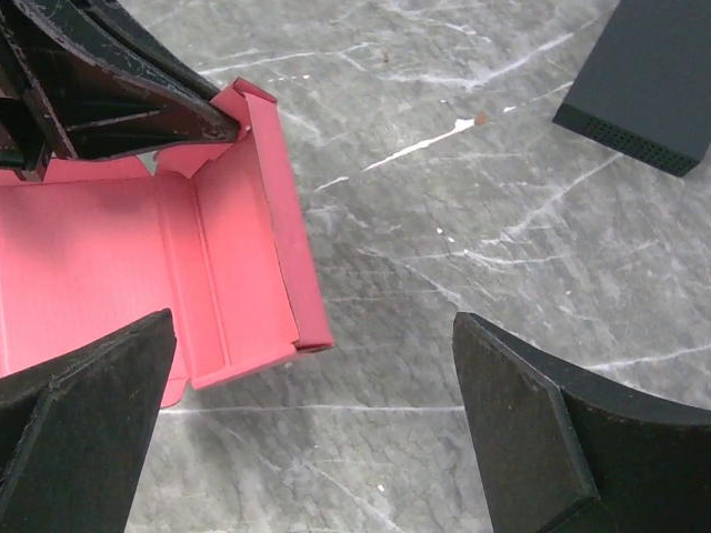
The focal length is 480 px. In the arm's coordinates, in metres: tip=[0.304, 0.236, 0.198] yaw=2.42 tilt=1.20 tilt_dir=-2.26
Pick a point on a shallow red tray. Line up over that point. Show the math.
Shallow red tray: at (89, 249)
Where the gripper would land: (349, 381)
Offset right in the image ≈ -0.125 m
Offset up in the image ≈ 0.056 m
Image right, in the arm's axes = (cos(yaw), sin(yaw)) = (cos(2.42), sin(2.42)) = (-0.751, 0.661)
Image up, in the arm's axes = (-sin(yaw), cos(yaw)) = (-0.661, -0.751)
Move = offset right × image right + offset up × image up = -0.125 × (-0.751, 0.661) + 0.056 × (-0.661, -0.751) = (0.057, -0.125) m
Goal = tip + move = (0.304, 0.236) + (0.057, -0.125) = (0.361, 0.111) m
Length of the move = √(0.057² + (-0.125)²) = 0.137 m
Already lined up (within 0.02 m)? 0.137 ≥ 0.02, so no
